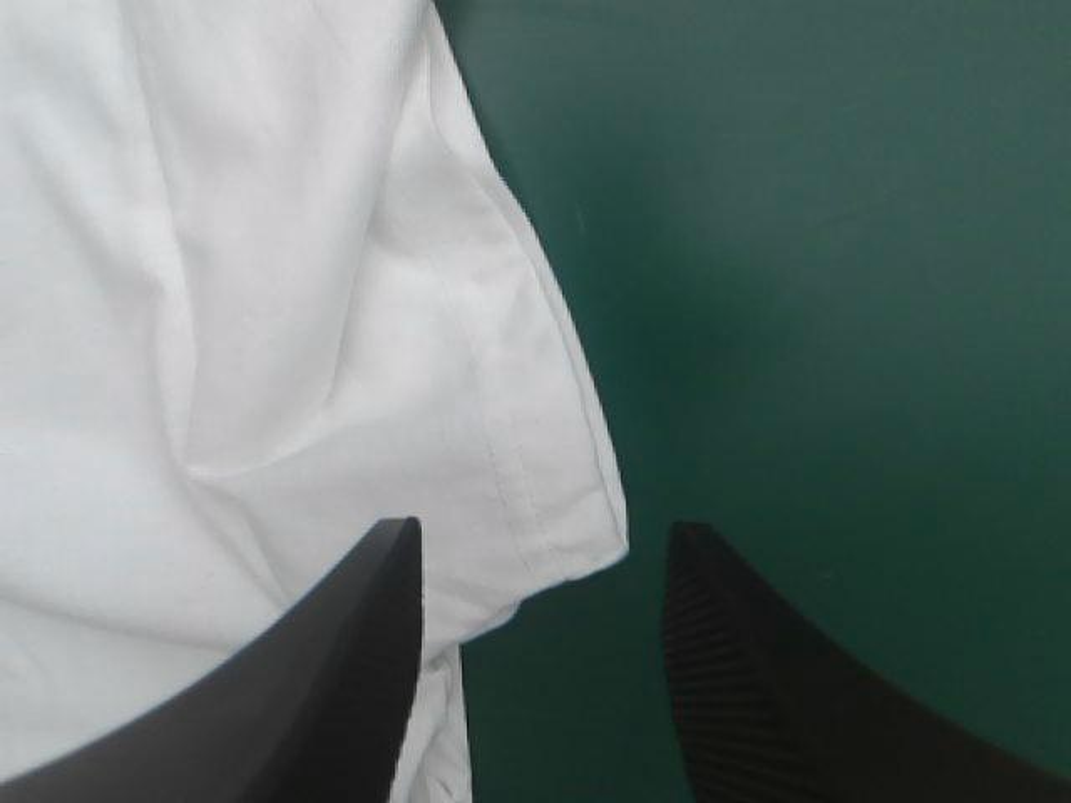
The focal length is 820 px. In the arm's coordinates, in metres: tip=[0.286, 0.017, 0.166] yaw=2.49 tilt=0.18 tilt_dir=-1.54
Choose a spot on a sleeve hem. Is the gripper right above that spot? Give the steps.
Sleeve hem: pixel (553, 434)
Where the gripper would land: (571, 448)
Error right in the image ≈ -0.004 m
Error up in the image ≈ 0.003 m
Image right, in the arm's axes = (cos(yaw), sin(yaw)) = (cos(2.49), sin(2.49)) = (-0.795, 0.606)
Image up, in the arm's axes = (-sin(yaw), cos(yaw)) = (-0.606, -0.795)
Move = error right × image right + error up × image up = -0.004 × (-0.795, 0.606) + 0.003 × (-0.606, -0.795) = (0.001, -0.005) m
New position = tip + move = (0.286, 0.017) + (0.001, -0.005) = (0.287, 0.012) m
Length of the move = √(0.001² + (-0.005)²) = 0.005 m
Lined up (within 0.02 m)? 0.005 < 0.02, so yes
